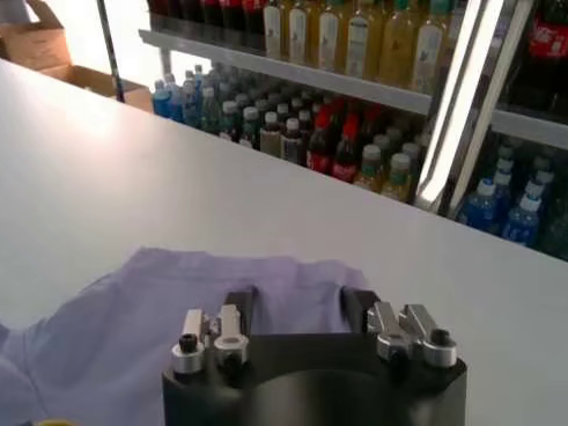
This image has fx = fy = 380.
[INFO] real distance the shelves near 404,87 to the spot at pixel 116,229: 64.7 centimeters
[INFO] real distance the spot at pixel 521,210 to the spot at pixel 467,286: 58.8 centimeters
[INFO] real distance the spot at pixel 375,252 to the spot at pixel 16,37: 255.6 centimeters
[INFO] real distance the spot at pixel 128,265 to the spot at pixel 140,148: 16.4 centimeters
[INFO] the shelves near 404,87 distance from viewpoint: 74.5 centimeters
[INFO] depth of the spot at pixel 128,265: 24.3 centimeters
